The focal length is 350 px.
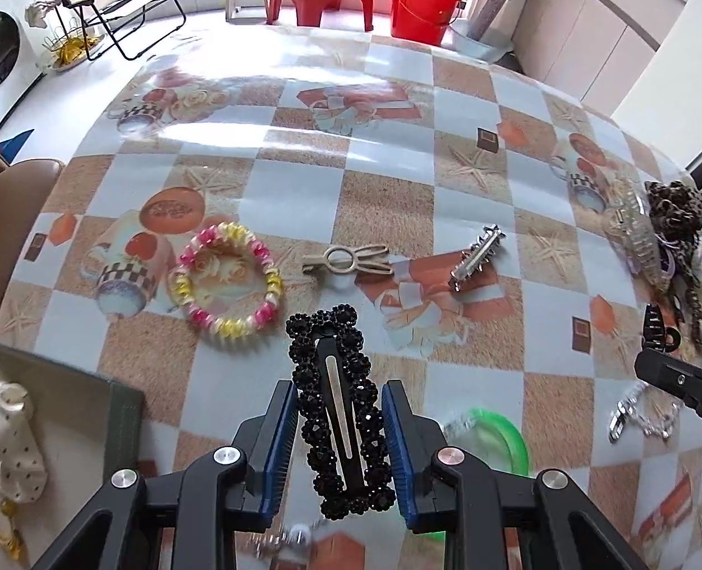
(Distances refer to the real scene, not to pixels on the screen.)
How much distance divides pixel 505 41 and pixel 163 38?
1743 millimetres

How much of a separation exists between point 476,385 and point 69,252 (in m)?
0.302

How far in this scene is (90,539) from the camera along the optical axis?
4.1cm

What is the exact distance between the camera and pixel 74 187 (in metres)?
0.222

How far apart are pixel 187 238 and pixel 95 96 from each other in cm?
161.1

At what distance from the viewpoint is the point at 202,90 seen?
27.0cm

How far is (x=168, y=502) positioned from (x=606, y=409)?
0.878 ft

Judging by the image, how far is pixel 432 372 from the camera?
0.193m

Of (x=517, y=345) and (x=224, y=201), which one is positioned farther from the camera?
(x=224, y=201)

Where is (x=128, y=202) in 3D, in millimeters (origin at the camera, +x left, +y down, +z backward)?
(168, -65, -219)

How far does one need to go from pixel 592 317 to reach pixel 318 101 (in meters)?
0.284

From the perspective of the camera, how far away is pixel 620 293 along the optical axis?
0.230 m

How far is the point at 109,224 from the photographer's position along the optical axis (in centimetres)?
21.1

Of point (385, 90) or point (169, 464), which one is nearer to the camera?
point (169, 464)

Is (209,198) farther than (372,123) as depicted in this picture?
No

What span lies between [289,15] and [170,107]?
1.674 metres

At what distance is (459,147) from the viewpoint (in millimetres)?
264

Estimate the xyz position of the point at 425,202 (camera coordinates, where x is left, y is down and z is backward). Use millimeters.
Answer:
(-53, -59, -239)

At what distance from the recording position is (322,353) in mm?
125

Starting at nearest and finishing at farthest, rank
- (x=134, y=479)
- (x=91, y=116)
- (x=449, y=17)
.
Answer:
(x=134, y=479)
(x=91, y=116)
(x=449, y=17)

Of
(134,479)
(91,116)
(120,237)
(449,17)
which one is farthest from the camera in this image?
(449,17)

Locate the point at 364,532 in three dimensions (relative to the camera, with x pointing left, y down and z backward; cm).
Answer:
(-0.8, 13.3, -15.2)

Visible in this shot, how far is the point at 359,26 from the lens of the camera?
1.369 metres
